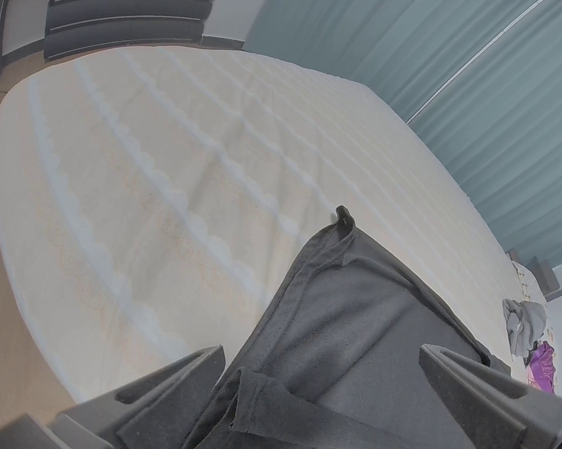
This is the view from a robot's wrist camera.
distance camera the surface at (237, 373)
Use mm. A rough figure will do. Don't use digits.
Answer:
One hundred twenty millimetres.
What's the distance from my viewpoint to the surface at (402, 284) in mm? A rough figure will do. Don't use digits.
Answer:
Two hundred forty-two millimetres.
Not the pixel distance, the real one: how far is the surface at (367, 354) from the surface at (134, 325) in mm? A rough figure will do. Don't use digits.
Answer:
One hundred ninety-eight millimetres.
Now find how far the surface at (167, 194) is from the surface at (383, 368). Use mm. A rough figure will do. Don't use digits.
Answer:
Two hundred sixty-three millimetres.
What distance separates the surface at (367, 354) from the camera in mm? A rough figure will do. Don't use digits.
Answer:
One hundred seventy millimetres.
